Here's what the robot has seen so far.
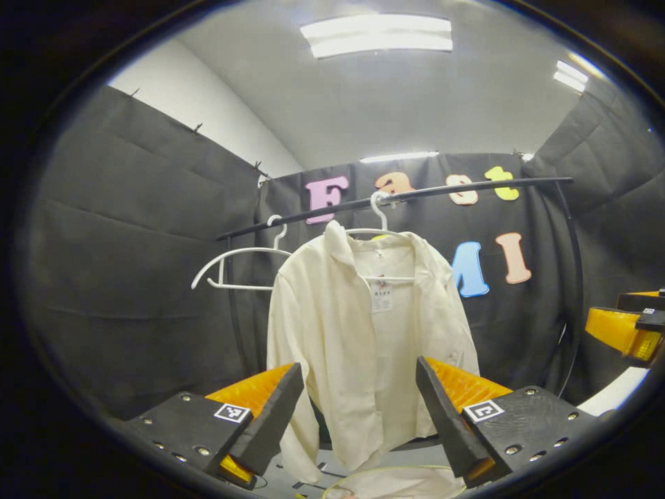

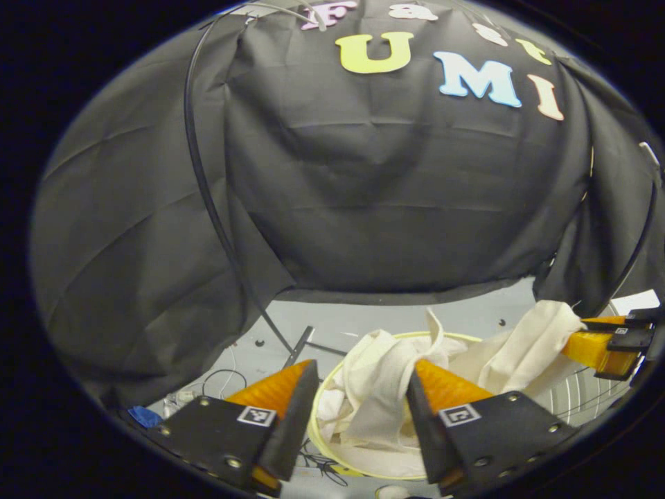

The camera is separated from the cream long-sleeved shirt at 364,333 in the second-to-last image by 34 centimetres.
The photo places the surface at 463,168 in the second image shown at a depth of 70 centimetres.
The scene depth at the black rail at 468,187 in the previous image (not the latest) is 41 centimetres.
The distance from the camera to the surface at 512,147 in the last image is 58 centimetres.
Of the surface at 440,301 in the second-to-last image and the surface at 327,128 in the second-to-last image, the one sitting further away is the surface at 327,128 in the second-to-last image.
